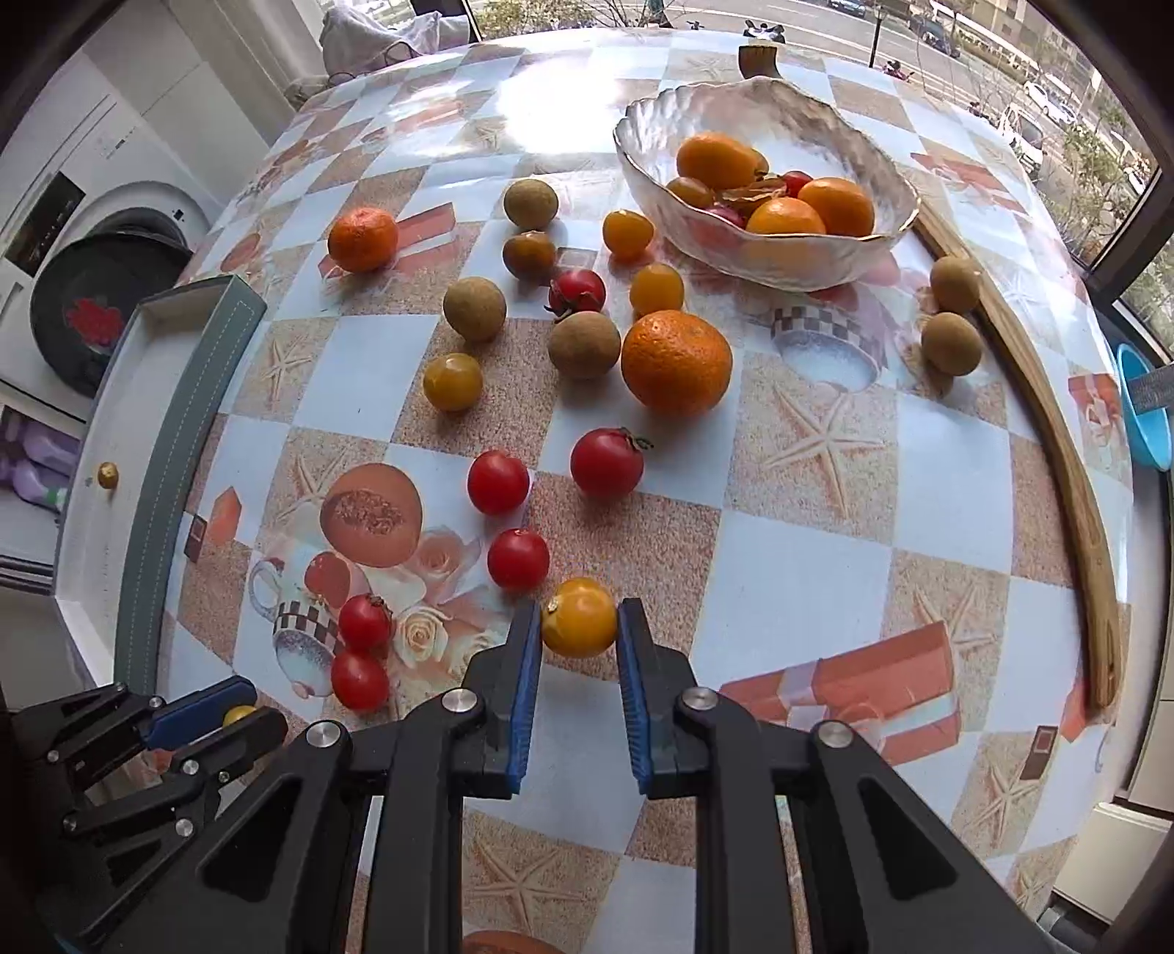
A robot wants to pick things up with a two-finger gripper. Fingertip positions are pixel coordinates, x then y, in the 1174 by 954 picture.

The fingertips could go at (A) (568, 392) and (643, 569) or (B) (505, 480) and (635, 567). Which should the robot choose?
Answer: A

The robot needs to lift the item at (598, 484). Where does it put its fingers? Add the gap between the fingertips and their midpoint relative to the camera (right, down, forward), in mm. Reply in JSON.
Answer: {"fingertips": [[547, 432], [686, 503]], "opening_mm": 54, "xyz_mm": [13, -12, 151]}

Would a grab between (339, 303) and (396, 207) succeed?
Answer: Yes

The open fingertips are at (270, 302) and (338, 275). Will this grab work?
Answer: No

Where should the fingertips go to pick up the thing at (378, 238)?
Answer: [[329, 285], [416, 217]]

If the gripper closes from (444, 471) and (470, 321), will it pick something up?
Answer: No

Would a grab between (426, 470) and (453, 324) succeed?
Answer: No

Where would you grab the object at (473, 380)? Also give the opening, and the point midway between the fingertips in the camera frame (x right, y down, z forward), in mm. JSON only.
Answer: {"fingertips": [[387, 428], [539, 354]], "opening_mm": 69, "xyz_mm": [-46, -43, 170]}

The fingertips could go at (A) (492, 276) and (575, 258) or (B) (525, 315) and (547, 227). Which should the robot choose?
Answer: A

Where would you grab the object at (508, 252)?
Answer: [[481, 272], [588, 261]]

